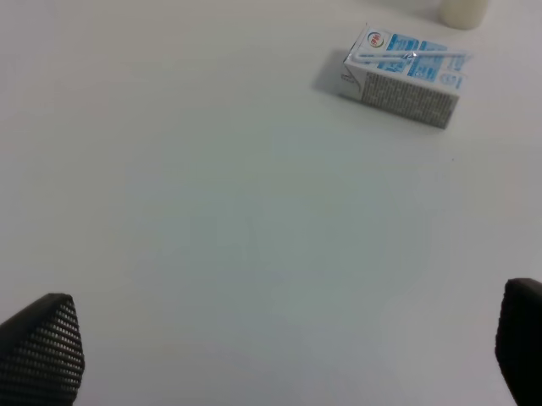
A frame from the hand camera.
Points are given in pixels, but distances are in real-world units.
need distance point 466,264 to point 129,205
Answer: Approx. 268 mm.
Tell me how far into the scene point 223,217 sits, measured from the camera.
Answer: Approx. 414 mm.
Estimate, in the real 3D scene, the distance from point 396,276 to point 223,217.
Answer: Approx. 141 mm.
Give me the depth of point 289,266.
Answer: Approx. 391 mm.
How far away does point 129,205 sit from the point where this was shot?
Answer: Approx. 419 mm.
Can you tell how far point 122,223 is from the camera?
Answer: Approx. 409 mm.
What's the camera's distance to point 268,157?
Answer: Approx. 450 mm.
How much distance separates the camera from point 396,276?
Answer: Approx. 389 mm.
